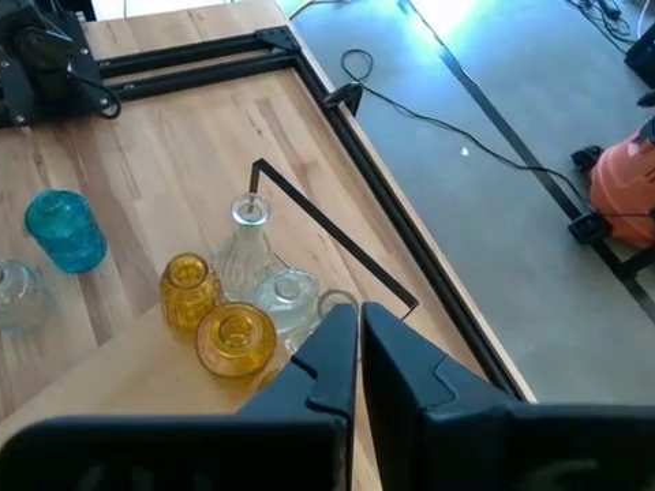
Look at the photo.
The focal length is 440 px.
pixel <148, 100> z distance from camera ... 0.7 m
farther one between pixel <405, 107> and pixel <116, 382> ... Pixel <405, 107>
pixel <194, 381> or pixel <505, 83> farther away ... Pixel <505, 83>
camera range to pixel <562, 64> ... 2.4 m
